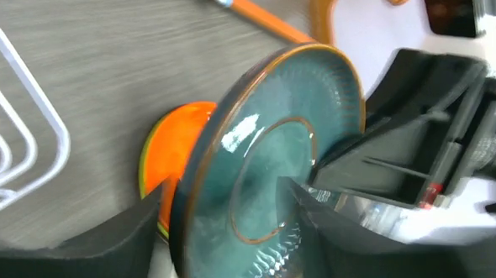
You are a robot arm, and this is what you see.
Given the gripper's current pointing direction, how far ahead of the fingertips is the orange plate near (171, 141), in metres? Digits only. 0.113
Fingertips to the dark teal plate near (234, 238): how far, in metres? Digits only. 0.033
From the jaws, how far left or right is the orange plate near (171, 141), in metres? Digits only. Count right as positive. -0.058
